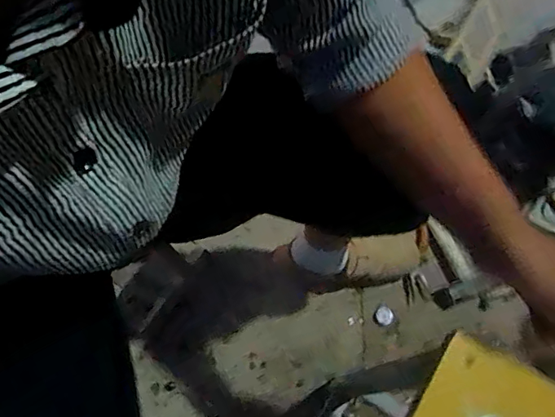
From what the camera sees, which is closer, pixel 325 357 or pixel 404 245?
pixel 325 357

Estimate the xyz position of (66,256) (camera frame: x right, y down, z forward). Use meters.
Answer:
(-0.132, 0.030, 0.271)

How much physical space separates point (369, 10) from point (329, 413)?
603 mm

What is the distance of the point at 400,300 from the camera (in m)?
0.84

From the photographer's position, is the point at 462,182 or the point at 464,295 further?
the point at 464,295

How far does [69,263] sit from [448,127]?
30.0 cm

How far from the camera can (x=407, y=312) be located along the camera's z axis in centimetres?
83.5

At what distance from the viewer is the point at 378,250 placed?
86.6 centimetres

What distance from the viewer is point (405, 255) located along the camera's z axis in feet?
2.82

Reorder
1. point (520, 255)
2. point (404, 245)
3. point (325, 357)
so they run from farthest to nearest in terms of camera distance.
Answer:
1. point (404, 245)
2. point (325, 357)
3. point (520, 255)

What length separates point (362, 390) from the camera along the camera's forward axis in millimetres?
749

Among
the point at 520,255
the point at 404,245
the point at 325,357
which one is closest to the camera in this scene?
the point at 520,255

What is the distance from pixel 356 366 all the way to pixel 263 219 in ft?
0.97

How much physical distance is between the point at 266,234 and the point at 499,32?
648mm

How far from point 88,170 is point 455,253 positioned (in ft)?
2.40

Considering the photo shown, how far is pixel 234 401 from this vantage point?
726 millimetres

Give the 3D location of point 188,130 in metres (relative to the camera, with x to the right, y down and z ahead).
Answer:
(-0.063, -0.054, 0.323)

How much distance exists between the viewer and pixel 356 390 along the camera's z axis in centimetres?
74.9

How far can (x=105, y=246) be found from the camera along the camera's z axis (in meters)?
0.29

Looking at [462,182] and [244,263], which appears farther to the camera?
[244,263]

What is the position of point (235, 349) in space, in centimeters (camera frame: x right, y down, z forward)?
(-7.4, 24.3, 77.2)

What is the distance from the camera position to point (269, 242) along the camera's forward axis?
2.725 ft

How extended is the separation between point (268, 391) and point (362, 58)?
56.7cm
